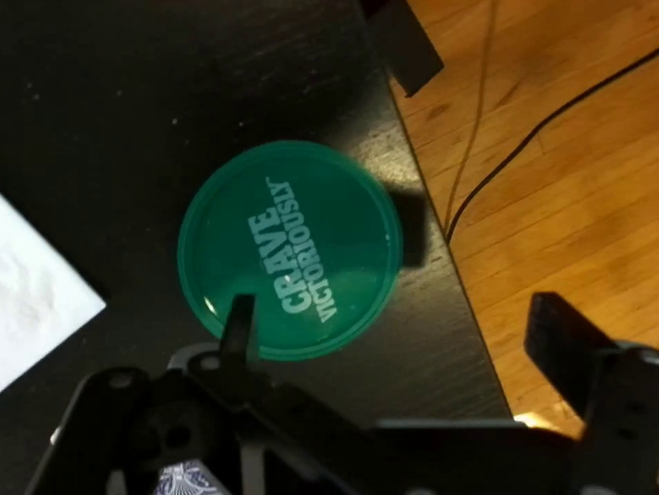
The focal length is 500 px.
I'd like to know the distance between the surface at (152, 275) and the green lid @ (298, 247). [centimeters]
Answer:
5.9 centimeters
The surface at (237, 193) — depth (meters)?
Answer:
0.189 meters
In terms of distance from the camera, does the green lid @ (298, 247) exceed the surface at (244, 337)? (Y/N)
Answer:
Y
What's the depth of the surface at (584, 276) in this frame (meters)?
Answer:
1.109 meters
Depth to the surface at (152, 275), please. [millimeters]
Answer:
196 millimeters
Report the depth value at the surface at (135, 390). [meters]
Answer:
0.101 meters
